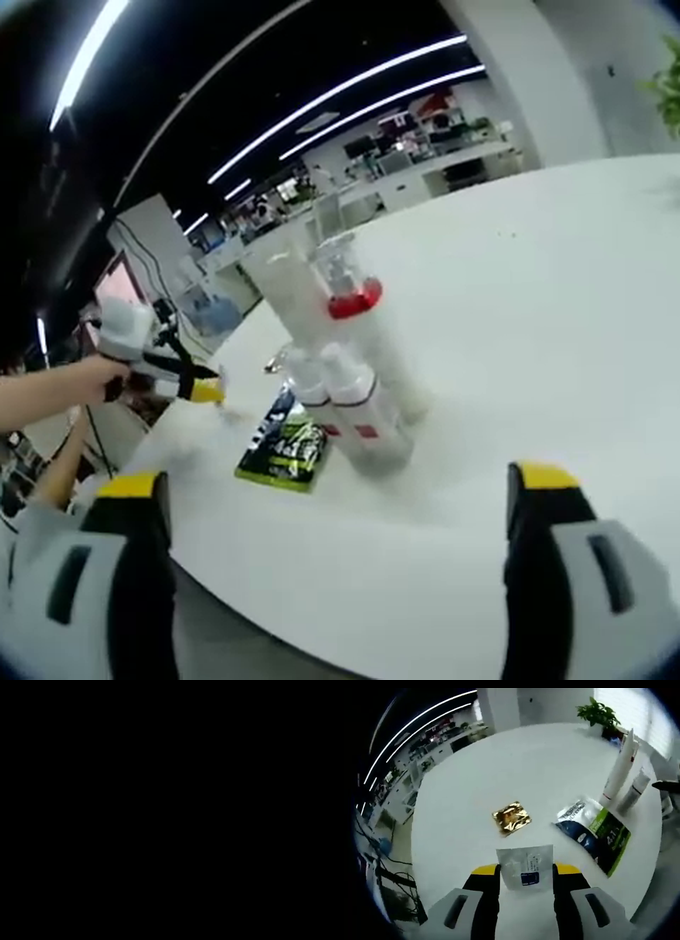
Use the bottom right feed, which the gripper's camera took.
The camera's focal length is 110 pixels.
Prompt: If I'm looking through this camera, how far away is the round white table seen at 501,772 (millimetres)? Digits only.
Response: 325

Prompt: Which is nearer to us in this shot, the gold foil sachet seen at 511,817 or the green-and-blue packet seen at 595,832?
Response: green-and-blue packet

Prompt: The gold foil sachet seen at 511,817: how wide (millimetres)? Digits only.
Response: 62

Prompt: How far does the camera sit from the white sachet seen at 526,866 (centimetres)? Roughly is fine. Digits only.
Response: 12

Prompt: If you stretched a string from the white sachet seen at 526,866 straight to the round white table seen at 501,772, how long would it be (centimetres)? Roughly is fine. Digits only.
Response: 29

